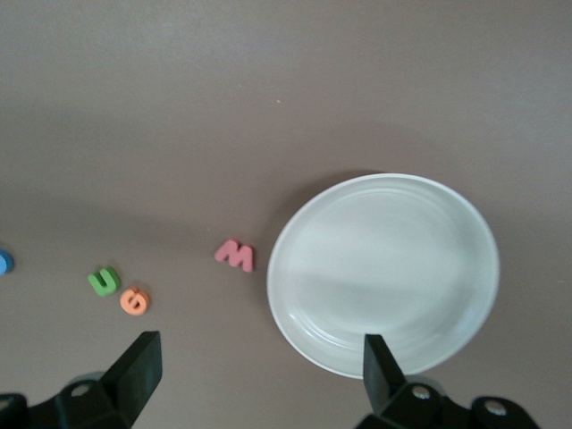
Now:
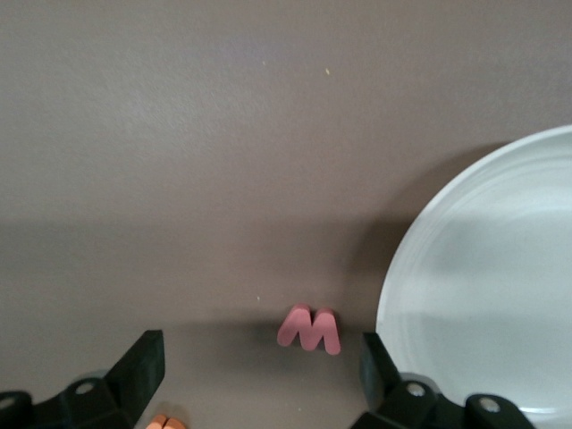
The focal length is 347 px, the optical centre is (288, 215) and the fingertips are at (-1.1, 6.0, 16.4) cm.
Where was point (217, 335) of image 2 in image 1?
[177, 245]
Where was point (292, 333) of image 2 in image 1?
[224, 254]
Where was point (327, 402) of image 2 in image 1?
[239, 300]
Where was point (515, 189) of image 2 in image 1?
[372, 200]
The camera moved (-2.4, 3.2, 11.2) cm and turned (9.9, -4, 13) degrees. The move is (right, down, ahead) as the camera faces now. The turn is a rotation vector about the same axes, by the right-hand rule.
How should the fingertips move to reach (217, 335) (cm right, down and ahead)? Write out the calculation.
Match in image 1: (177, 245)
Lens distortion: small
Corrected for the turn = (177, 245) rotated by (-9.9, 4, -13) degrees = (216, 328)
Shift in y = 328 - 335 = -7 px, too small to triangulate
Estimated depth ≈ 20.4 cm
Right of the camera = (x - centre x) × depth / focal length = (217 - 288) × 20.4 / 347 = -4.2 cm
Down from the camera = (y - centre y) × depth / focal length = (335 - 215) × 20.4 / 347 = 7.1 cm
Offset = (right, down, depth) - fingertips = (-4.2, 7.1, 20.4) - (-1.1, 6.0, 16.4) = (-3.1, 1.1, 4.0) cm
Between the fingers? no
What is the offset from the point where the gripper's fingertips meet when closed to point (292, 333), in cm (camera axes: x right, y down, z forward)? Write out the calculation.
Match in image 1: (224, 254)
Lens distortion: small
Corrected for the turn = (224, 254) rotated by (-9.9, 4, -13) degrees = (264, 327)
Shift in x = 264 - 292 = -28 px
Pixels from centre = 264 - 288 = -24 px
Depth = (focal length × move right - pixels from centre × move ahead) / shift = (347 × (-2.4) - (-24) × 11.2) / (-28) = (-832.8 - (-268.8)) / (-28) = -564 / (-28) = 20.1 cm
Right of the camera = (x - centre x) × depth / focal length = (292 - 288) × 20.1 / 347 = 0.2 cm
Down from the camera = (y - centre y) × depth / focal length = (333 - 215) × 20.1 / 347 = 6.8 cm
Offset = (right, down, depth) - fingertips = (0.2, 6.8, 20.1) - (-1.1, 6.0, 16.4) = (1.3, 0.8, 3.7) cm
Between the fingers? no
